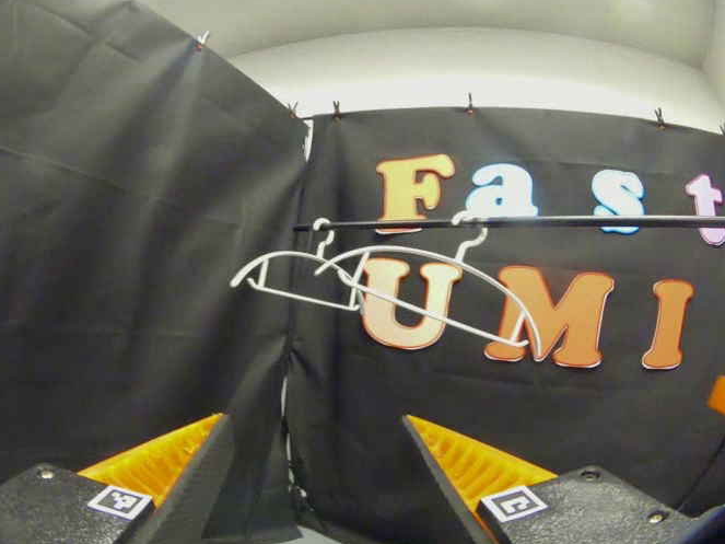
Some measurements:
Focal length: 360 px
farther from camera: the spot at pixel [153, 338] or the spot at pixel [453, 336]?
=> The spot at pixel [453, 336].
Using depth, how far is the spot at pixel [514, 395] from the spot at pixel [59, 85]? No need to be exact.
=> 160 centimeters.
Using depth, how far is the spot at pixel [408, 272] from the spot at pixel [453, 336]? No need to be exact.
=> 28 centimeters.
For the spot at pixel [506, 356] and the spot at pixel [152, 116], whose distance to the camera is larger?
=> The spot at pixel [506, 356].
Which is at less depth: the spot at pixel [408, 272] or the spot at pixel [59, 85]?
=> The spot at pixel [59, 85].
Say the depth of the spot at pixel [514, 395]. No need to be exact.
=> 100 centimeters.
